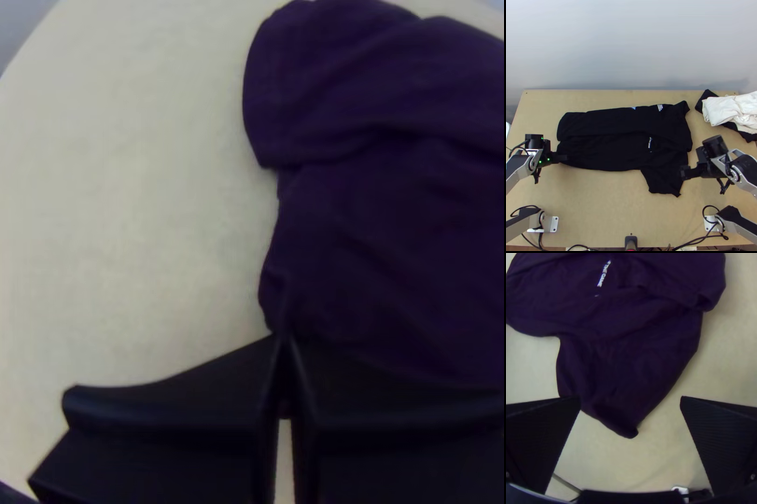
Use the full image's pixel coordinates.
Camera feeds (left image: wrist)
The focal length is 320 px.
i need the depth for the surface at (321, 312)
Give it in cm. 13.0 centimeters from the camera.
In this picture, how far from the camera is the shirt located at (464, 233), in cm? 13.5 centimeters from the camera.
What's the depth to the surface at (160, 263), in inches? Its depth is about 5.9 inches.
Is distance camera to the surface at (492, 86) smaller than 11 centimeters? No.
